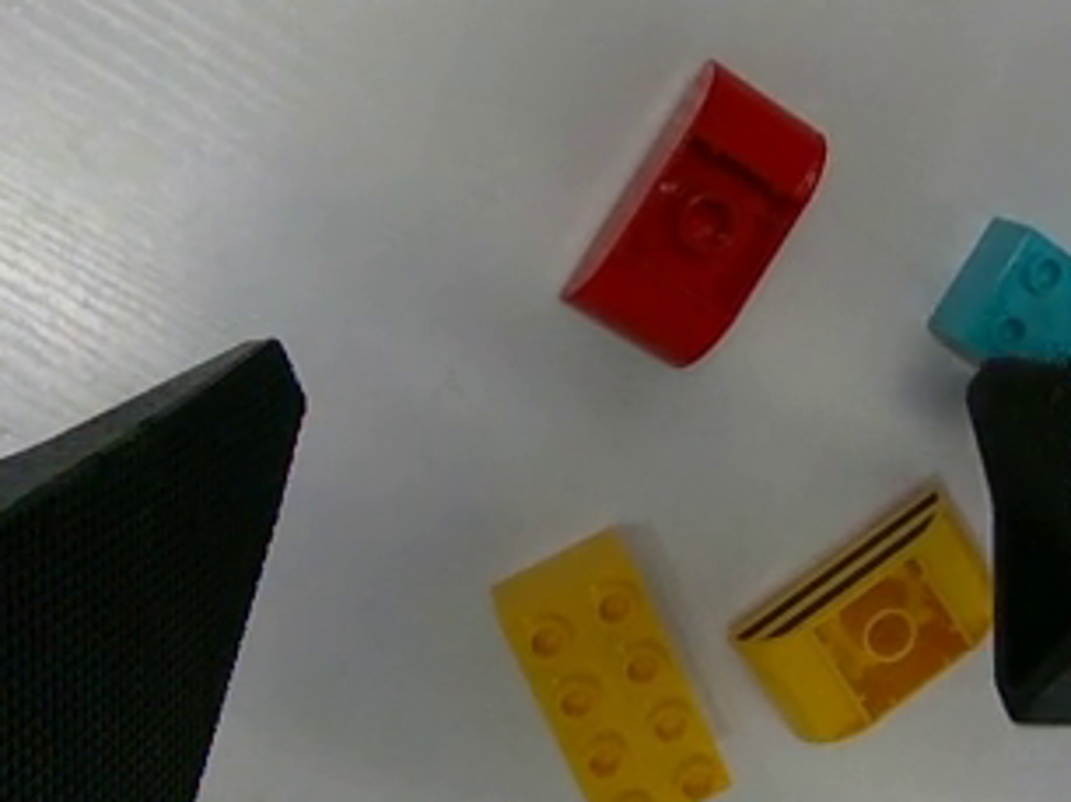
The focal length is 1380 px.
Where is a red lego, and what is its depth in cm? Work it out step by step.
Position in the image: (684, 246)
Opposite edges: (629, 336), (775, 101)
Apparent span = sqrt((775 - 629)^2 + (336 - 101)^2) = 277 px
Physical span: about 6.0 cm
Depth = focal length * physical span / apparent span = 1380 * 6.0 / 277 = 29.9 cm
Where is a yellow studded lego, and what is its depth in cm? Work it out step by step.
Position in the image: (593, 642)
Opposite edges: (546, 720), (678, 656)
Apparent span = sqrt((678 - 546)^2 + (720 - 656)^2) = 147 px
Physical span: about 3.2 cm
Depth = focal length * physical span / apparent span = 1380 * 3.2 / 147 = 30.0 cm
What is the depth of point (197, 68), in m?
0.28
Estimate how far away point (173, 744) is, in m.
0.12
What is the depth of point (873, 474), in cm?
33.3
